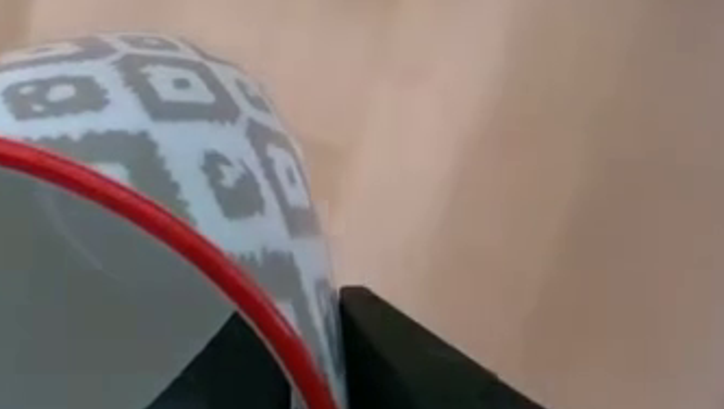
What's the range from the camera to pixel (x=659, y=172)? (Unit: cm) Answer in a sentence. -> The distance from the camera to pixel (x=659, y=172) is 31.6 cm.
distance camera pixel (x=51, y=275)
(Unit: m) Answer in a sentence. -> Seen from the camera, pixel (x=51, y=275) lies at a depth of 0.112 m.
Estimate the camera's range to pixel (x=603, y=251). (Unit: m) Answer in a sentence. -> In this image, the depth of pixel (x=603, y=251) is roughly 0.316 m.
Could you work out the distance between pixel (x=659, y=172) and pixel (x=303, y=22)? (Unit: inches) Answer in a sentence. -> A string stretched from pixel (x=659, y=172) to pixel (x=303, y=22) would measure 6.3 in.
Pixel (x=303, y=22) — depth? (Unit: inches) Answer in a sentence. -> Pixel (x=303, y=22) sits 11.1 in from the camera.
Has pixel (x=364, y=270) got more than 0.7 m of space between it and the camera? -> No
